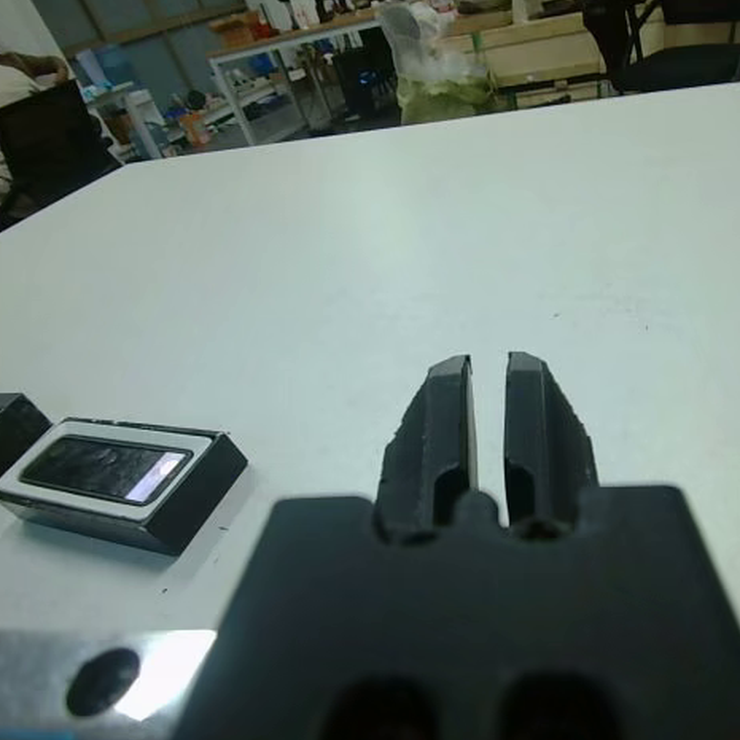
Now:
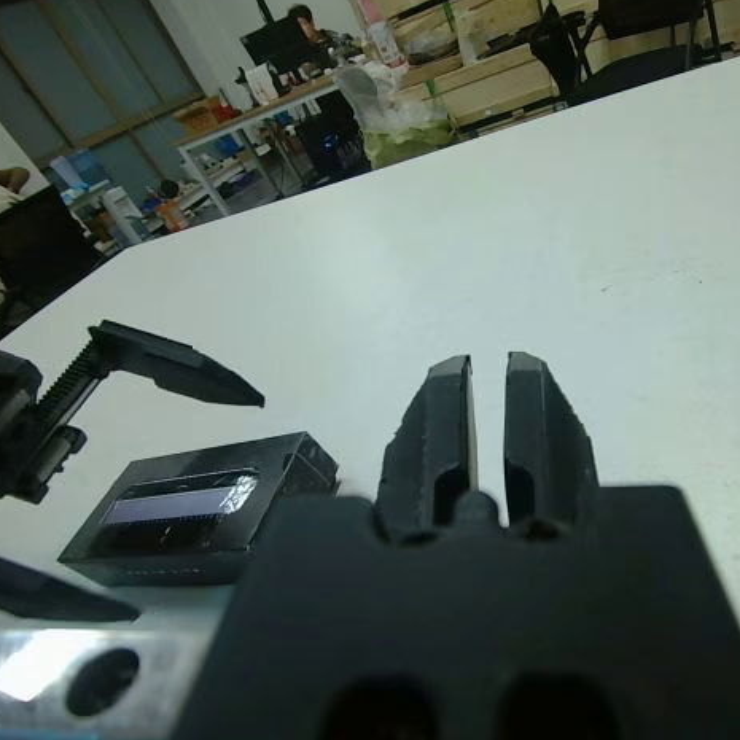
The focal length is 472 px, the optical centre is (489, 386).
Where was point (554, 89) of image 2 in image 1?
[601, 66]
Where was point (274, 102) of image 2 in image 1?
[314, 28]
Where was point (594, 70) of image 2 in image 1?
[645, 54]
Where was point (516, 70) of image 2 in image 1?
[565, 39]
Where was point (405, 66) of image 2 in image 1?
[453, 13]
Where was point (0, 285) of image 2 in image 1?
[7, 174]
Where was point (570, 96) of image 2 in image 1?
[615, 77]
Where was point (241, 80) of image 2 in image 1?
out of view
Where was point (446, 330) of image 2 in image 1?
[394, 320]
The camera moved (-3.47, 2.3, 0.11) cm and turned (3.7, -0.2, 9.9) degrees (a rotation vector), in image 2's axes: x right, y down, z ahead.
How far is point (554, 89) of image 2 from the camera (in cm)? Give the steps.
Match in image 1: (601, 66)
Lens distortion: small
With the camera's turn undone = (601, 66) rotated by (-3.7, 0.2, -9.9) degrees = (546, 95)
Shift in x = 546 - 554 = -8 px, too small to triangulate
Depth by eye ≈ 227.7 cm
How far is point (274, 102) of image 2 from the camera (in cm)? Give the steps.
Match in image 1: (314, 28)
Lens distortion: small
With the camera's turn undone = (314, 28) rotated by (-3.7, 0.2, -9.9) degrees = (270, 107)
Shift in y = 107 - 102 = 5 px, too small to triangulate
Depth by eye ≈ 318.1 cm
